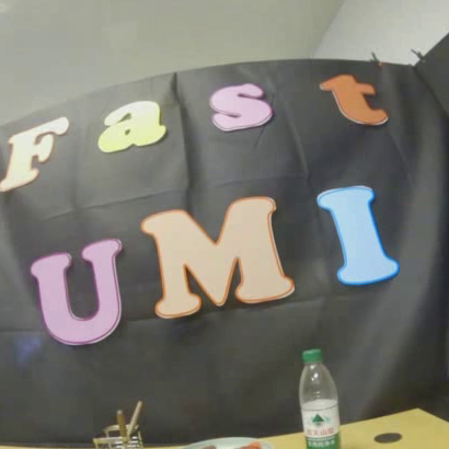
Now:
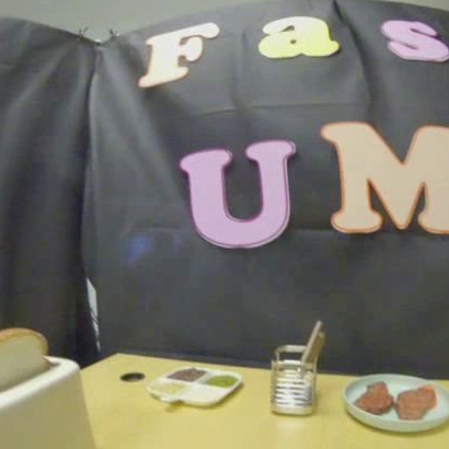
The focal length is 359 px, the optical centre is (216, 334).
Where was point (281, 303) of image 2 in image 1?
[125, 390]
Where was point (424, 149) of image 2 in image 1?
[236, 224]
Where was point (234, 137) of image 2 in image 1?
[73, 239]
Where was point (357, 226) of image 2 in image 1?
[179, 310]
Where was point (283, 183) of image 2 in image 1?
[113, 280]
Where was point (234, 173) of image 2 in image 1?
[74, 275]
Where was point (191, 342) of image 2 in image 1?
[54, 432]
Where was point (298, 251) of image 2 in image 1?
[134, 340]
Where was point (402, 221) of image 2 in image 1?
[220, 298]
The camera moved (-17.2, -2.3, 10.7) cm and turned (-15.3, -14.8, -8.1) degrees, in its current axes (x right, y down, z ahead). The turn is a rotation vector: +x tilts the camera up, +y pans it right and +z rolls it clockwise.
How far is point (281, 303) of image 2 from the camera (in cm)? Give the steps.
Match in image 1: (125, 390)
Lens distortion: too large to triangulate
Depth by eye ≈ 90.8 cm
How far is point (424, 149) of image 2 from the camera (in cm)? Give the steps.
Match in image 1: (236, 224)
Lens distortion: too large to triangulate
Depth by eye ≈ 67.0 cm
